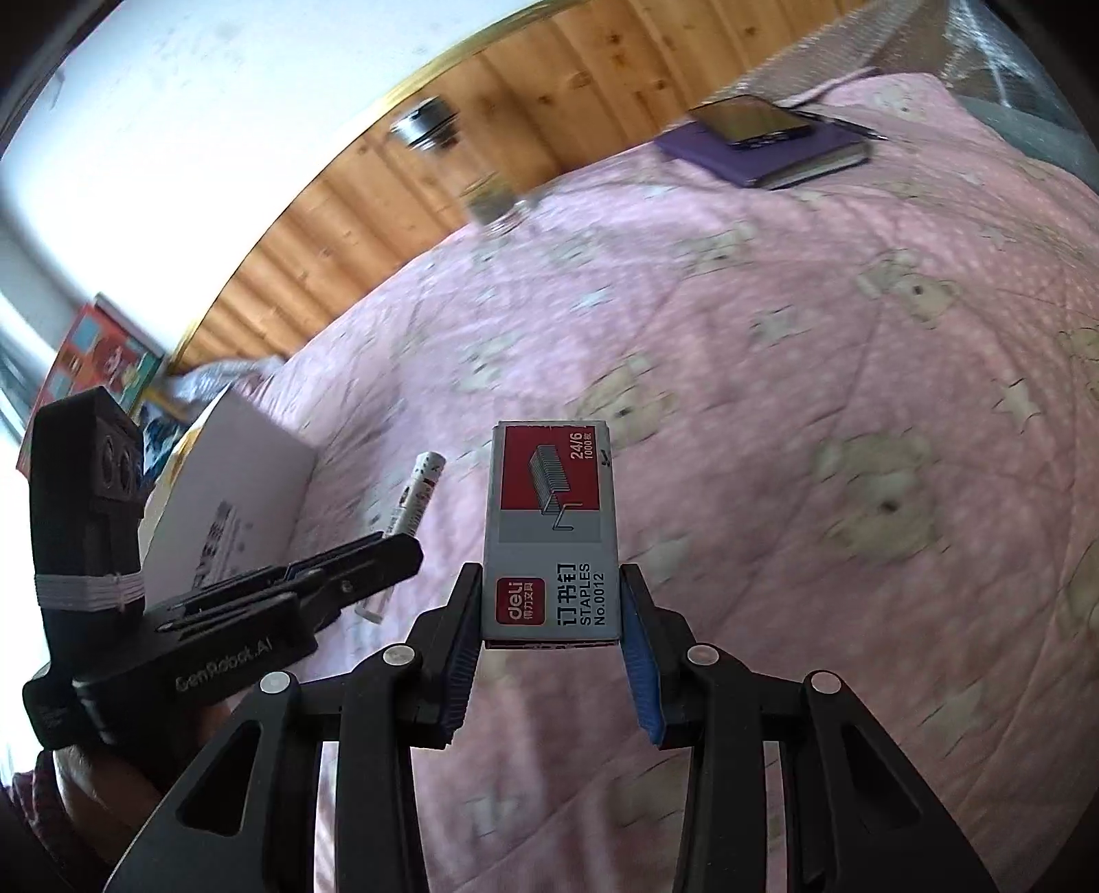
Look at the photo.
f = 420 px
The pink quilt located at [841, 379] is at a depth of 0.146 m.
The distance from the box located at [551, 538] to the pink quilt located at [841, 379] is 0.140 m.
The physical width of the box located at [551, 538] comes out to 0.036 m.
